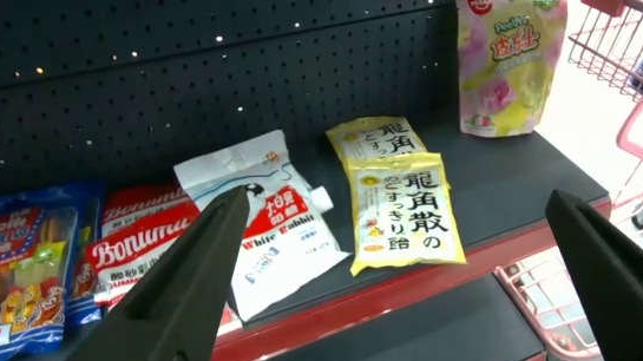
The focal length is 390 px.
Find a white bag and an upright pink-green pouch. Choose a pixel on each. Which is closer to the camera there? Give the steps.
White bag: at (266, 224), depth ~ 44.7 cm
Upright pink-green pouch: at (506, 65), depth ~ 56.0 cm
Compare the depths: 44.7 < 56.0
Closer to the camera: white bag
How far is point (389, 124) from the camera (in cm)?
61.1
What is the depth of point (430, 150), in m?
0.60
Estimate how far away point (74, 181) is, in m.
0.51
